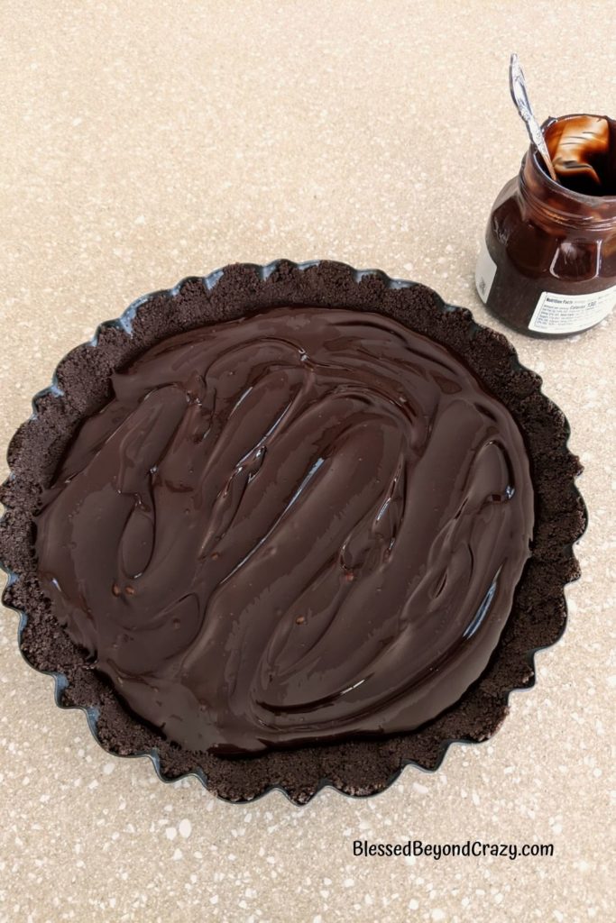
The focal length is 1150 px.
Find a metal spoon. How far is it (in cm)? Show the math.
Position in the image: (528, 112)
Edges: (510, 56), (555, 182)
Apparent size = √((555 − 510)² + (182 − 56)²) = 134 px
True size ≈ 6.1 cm
Depth = focal length × true size / apparent size = 1150 × 6.1 / 134 = 52.4 cm
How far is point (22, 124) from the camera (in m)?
0.694
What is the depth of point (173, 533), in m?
0.521
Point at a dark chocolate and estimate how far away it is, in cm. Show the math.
Position in the image: (291, 531)
Edges: (43, 586), (528, 475)
Apparent size = √((528 − 43)² + (586 − 475)²) = 498 px
True size ≈ 22.4 cm
Depth = focal length × true size / apparent size = 1150 × 22.4 / 498 = 51.7 cm
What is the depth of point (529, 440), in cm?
54.5
